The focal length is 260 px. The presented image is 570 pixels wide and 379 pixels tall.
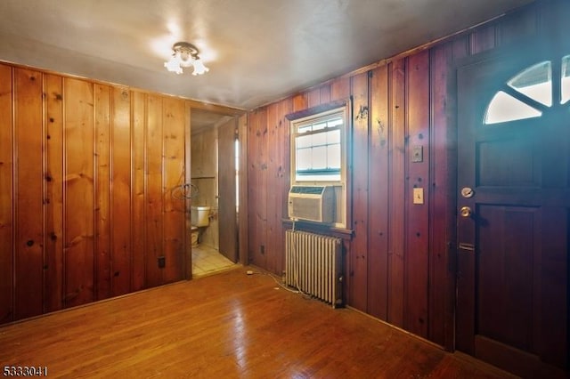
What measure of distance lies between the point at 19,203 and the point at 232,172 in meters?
2.24

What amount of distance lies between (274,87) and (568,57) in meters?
2.25

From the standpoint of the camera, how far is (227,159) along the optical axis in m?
3.94

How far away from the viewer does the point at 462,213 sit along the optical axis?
177 centimetres

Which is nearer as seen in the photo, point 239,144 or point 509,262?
point 509,262

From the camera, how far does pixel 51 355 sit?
1815 mm

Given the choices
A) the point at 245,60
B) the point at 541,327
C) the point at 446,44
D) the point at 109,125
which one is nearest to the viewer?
the point at 541,327

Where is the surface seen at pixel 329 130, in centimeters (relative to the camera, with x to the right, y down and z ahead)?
(46, -62, 268)

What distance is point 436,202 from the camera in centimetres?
188

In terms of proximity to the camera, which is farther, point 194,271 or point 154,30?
point 194,271

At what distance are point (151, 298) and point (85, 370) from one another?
1.07m

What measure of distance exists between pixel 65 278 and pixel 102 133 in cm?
148

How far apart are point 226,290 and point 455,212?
2.37 metres

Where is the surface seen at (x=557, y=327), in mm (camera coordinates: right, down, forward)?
(1532, 777, 1440)

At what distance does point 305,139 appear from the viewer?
2.95m

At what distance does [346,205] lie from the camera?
2.48 metres

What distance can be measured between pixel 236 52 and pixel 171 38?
0.48 meters

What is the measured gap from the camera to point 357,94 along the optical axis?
2.37 m

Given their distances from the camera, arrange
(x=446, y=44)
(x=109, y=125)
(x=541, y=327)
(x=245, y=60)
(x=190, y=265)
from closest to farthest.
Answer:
(x=541, y=327) < (x=446, y=44) < (x=245, y=60) < (x=109, y=125) < (x=190, y=265)

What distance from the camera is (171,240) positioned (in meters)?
3.12

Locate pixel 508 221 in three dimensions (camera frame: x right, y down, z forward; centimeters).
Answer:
(140, 20, 161)

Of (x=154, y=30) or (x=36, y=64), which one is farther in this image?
(x=36, y=64)

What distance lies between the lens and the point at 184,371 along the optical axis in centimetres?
165
